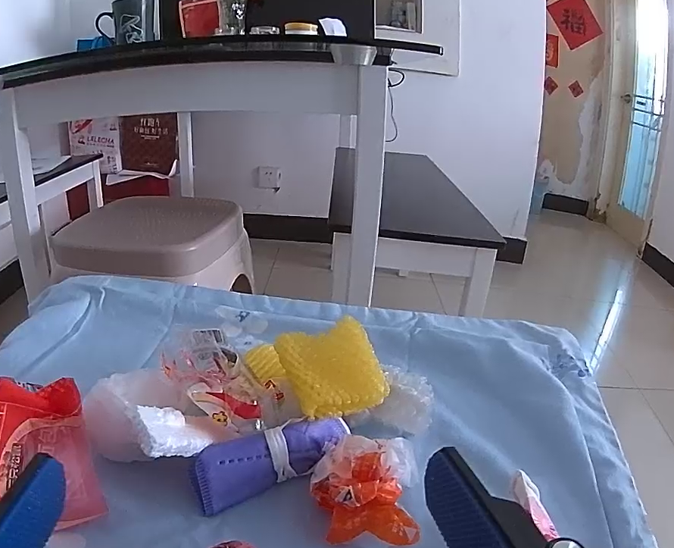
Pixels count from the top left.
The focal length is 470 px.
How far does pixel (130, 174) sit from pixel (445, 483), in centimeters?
About 187.4cm apart.
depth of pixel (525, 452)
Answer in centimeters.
Roughly 29.6cm from the viewpoint.
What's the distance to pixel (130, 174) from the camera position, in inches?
The camera is 67.5in from pixel (130, 174).
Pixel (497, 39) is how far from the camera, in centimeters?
Pixel (497, 39) sits about 164.3cm away.
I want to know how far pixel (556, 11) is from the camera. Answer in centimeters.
257.0cm or so.
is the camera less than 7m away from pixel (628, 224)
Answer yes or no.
yes
